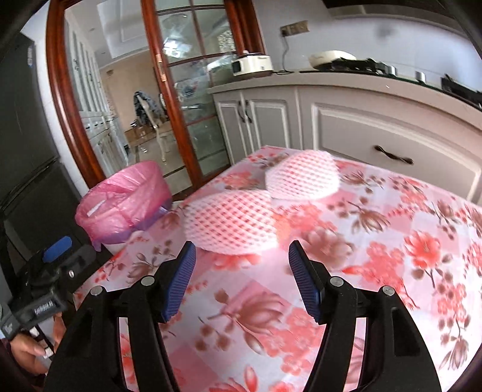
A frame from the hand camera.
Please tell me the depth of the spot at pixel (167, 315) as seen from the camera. Looks like 6.3 centimeters.
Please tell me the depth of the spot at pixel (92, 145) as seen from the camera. Looks like 113.6 centimeters.
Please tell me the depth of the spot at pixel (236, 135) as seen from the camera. Looks like 114.2 centimeters.
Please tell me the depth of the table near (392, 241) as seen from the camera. Looks like 19.2 centimeters.
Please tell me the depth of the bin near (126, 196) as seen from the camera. Looks like 28.5 centimeters.
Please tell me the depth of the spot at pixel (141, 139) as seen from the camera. Looks like 428.2 centimeters.
